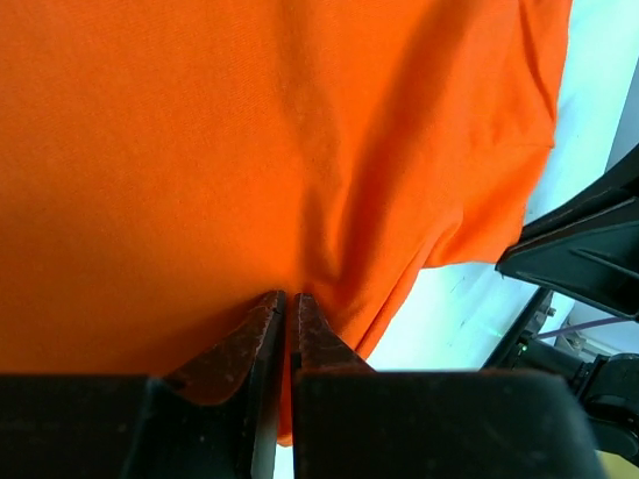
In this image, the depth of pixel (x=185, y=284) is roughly 11.8 cm.
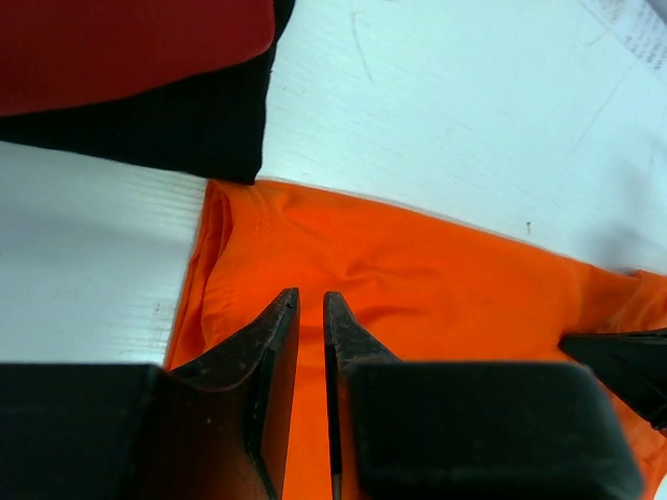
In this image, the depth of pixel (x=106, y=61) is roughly 13.8 cm.
